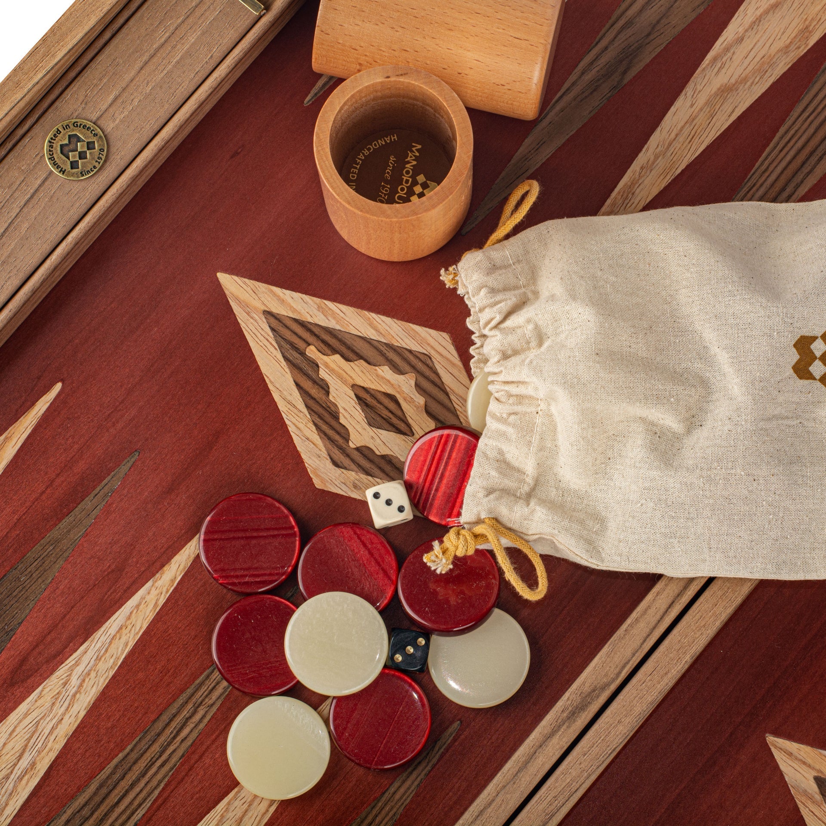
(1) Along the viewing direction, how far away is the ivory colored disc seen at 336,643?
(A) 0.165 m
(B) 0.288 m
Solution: (B)
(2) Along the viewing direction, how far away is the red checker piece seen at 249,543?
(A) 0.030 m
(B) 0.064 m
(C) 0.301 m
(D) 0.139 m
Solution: (C)
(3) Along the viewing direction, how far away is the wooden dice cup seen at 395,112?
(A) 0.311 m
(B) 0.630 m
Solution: (A)
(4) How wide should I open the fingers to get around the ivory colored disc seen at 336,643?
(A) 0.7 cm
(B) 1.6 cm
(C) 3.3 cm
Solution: (C)
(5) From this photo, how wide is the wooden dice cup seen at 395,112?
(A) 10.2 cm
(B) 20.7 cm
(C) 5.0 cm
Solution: (C)
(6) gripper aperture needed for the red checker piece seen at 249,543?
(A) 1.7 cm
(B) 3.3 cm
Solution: (B)
